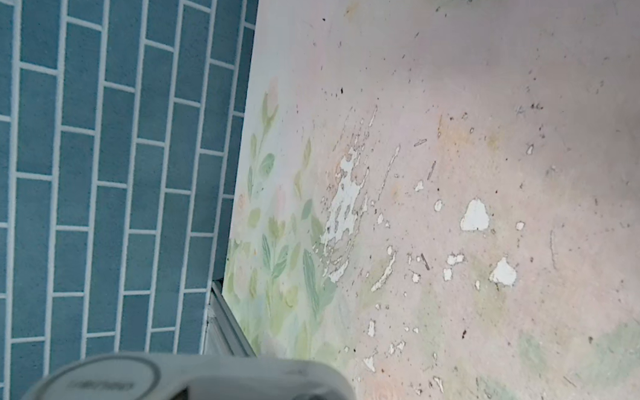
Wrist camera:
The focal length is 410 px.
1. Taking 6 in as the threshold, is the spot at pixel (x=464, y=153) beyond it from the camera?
yes
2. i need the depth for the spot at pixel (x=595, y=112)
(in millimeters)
approx. 161 mm
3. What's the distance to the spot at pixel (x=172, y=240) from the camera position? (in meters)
approx. 0.697 m
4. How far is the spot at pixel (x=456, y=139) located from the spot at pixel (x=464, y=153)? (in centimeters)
approx. 1.2 cm
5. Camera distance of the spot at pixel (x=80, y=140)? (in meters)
approx. 0.624 m
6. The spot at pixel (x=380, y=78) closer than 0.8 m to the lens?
yes
